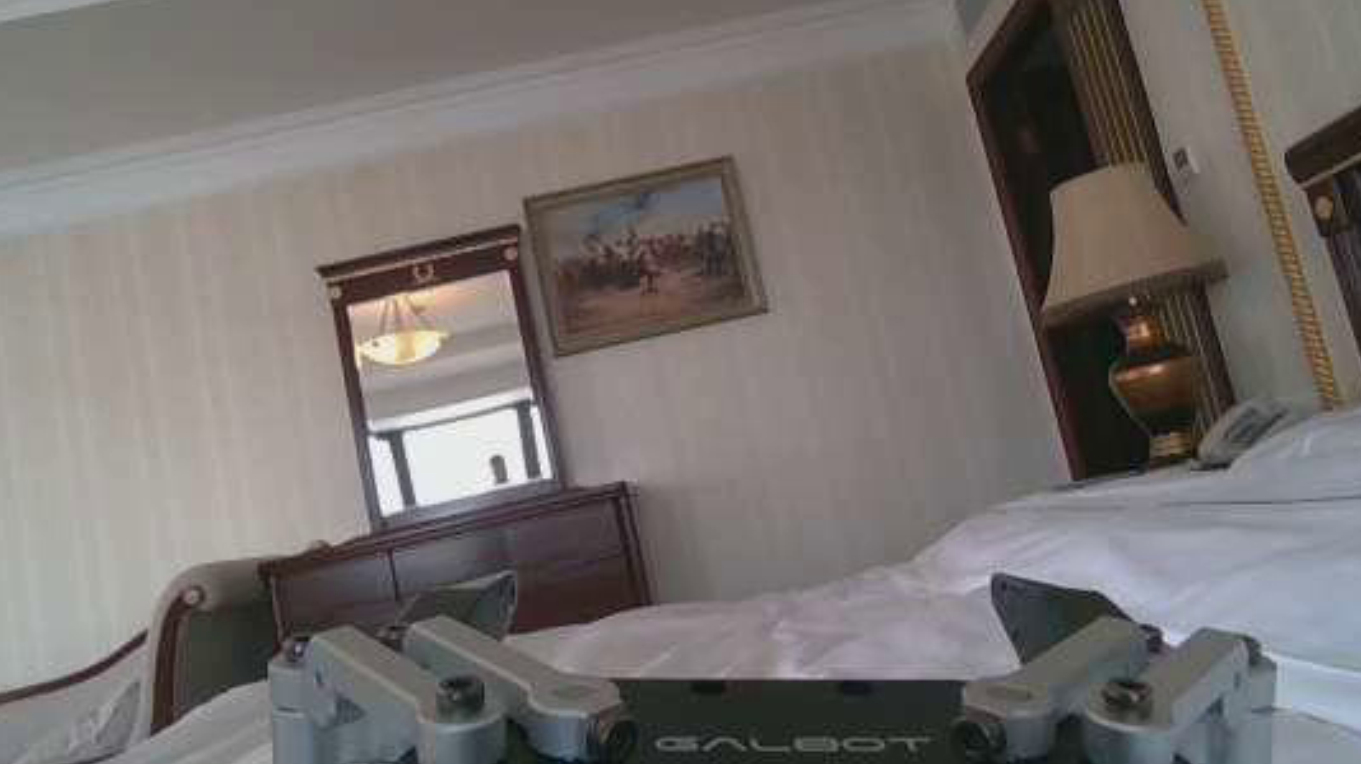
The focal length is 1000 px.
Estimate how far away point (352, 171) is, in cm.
366.4
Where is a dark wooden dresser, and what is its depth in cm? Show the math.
Position in the image: (572, 546)
Edge pixels: (272, 610), (639, 544)
Apparent size = sqrt((639 - 272)^2 + (610 - 544)^2) = 373 px
Real size ≈ 112.4 cm
Depth = focal length * real size / apparent size = 1000 * 112.4 / 373 = 301.3 cm
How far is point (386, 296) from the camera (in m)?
3.571
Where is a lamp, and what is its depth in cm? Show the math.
Position in the image: (1125, 248)
Edge pixels: (1124, 409), (1141, 167)
Apparent size = sqrt((1141 - 1124)^2 + (409 - 167)^2) = 243 px
Real size ≈ 56.8 cm
Depth = focal length * real size / apparent size = 1000 * 56.8 / 243 = 233.7 cm
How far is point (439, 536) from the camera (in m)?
3.041
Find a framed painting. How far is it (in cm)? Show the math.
Position in the image: (646, 255)
Edge pixels: (541, 277), (748, 233)
Apparent size = sqrt((748 - 541)^2 + (277 - 233)^2) = 212 px
Real size ≈ 77.0 cm
Depth = focal length * real size / apparent size = 1000 * 77.0 / 212 = 363.2 cm
